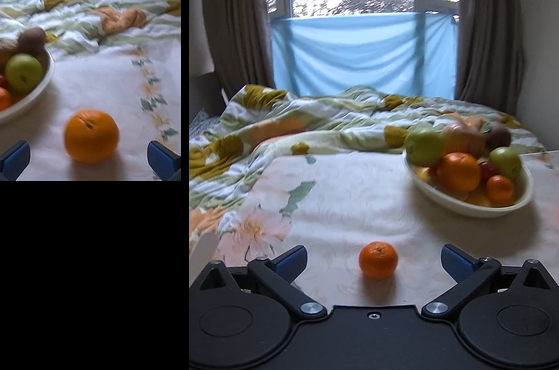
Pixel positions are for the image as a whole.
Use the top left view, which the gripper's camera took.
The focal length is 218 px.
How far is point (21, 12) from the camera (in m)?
0.996
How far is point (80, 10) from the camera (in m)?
0.947
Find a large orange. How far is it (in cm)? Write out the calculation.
Location: (91, 135)
Endpoints: (63, 136), (119, 136)
Span in the image = 119 - 63 = 56 px
Actual span ~ 5.5 cm
Depth = focal length * actual span / span in the image = 218 * 5.5 / 56 = 21.4 cm
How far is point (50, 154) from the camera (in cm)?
23.3
